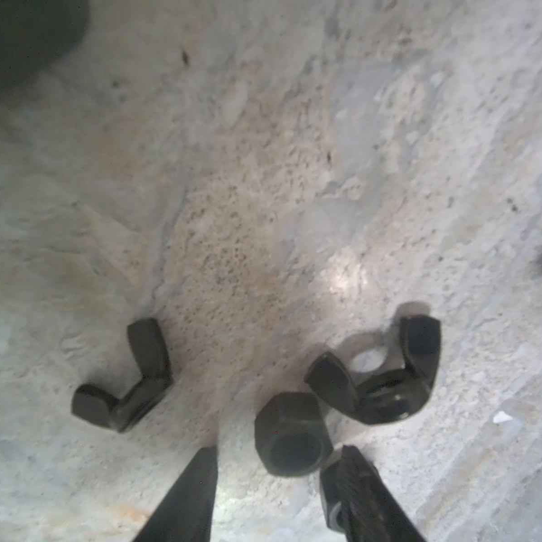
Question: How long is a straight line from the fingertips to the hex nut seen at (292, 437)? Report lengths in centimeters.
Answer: 1.5 cm.

